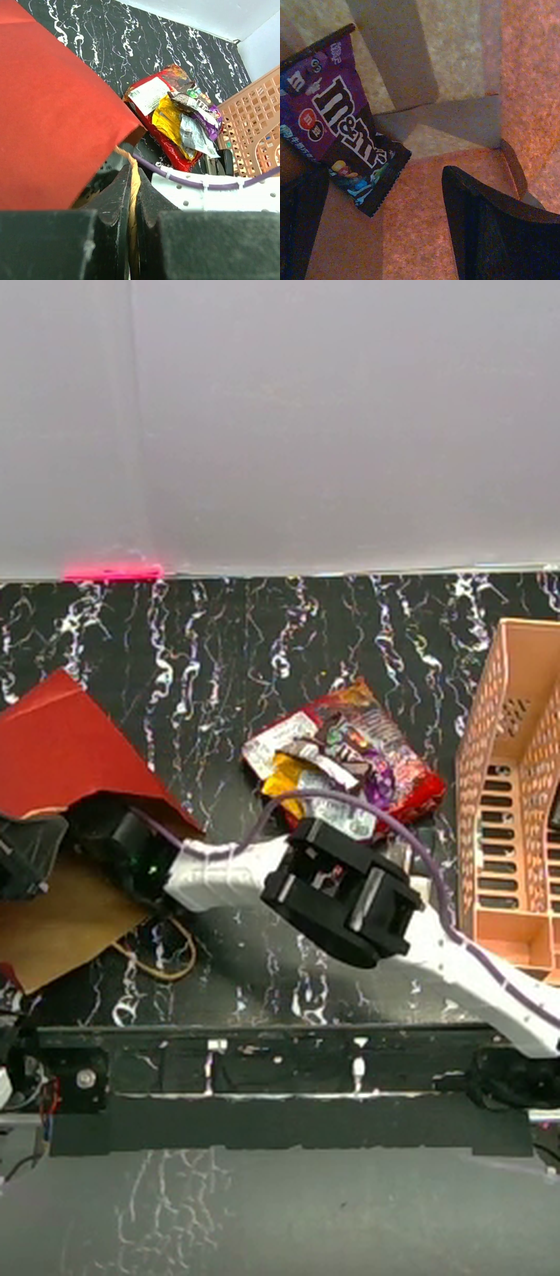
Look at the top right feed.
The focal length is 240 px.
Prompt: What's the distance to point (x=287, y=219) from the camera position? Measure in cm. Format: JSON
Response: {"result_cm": 8.8}

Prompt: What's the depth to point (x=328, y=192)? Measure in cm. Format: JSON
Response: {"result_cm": 15.1}

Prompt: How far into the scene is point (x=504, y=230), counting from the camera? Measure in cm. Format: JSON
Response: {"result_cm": 7.0}

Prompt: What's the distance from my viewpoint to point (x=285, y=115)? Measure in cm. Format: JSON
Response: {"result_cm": 11.2}

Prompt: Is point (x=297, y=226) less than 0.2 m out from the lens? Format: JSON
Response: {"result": true}

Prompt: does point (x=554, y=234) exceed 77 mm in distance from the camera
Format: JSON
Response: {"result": false}

